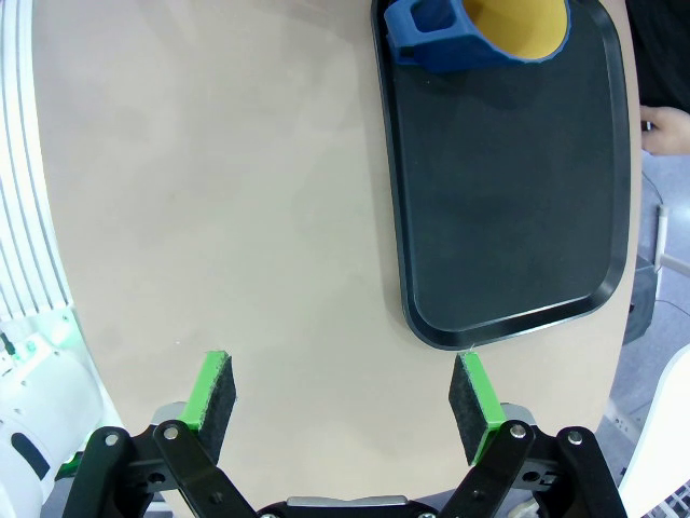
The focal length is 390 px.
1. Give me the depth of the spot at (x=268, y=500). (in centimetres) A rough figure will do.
about 40 cm
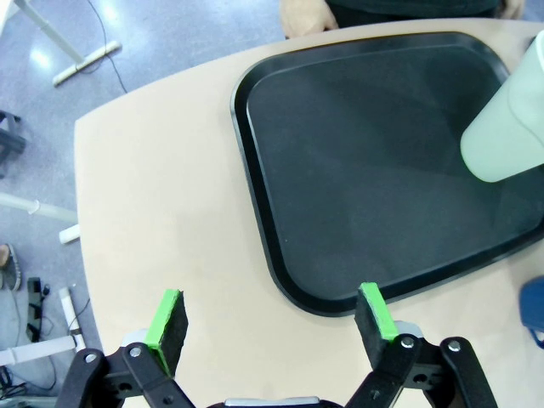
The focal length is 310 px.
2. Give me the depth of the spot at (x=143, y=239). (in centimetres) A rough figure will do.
about 29 cm
